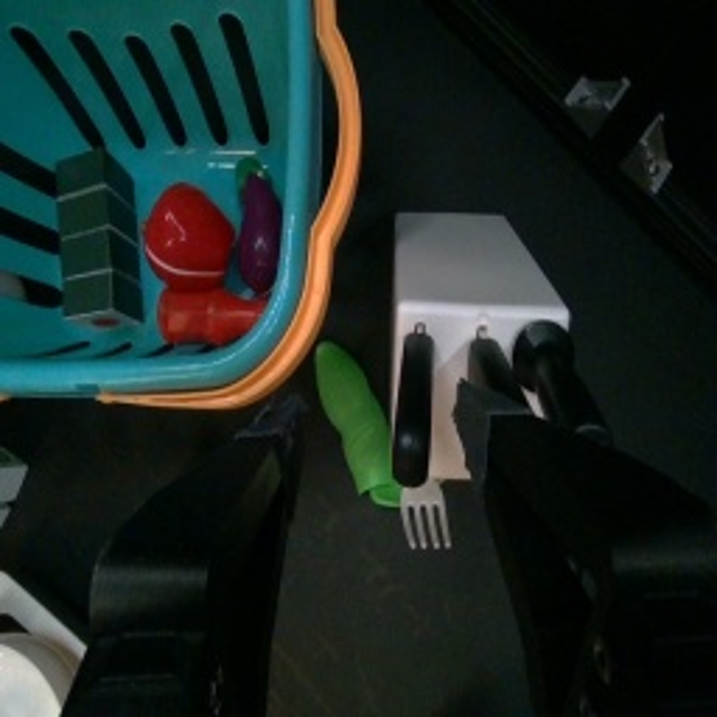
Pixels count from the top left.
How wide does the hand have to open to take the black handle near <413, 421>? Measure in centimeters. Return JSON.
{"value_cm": 1.1}
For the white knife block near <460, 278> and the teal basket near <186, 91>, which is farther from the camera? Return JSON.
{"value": "teal basket"}
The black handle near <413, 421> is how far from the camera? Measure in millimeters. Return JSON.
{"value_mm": 145}
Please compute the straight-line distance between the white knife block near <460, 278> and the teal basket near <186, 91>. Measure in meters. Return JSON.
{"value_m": 0.214}
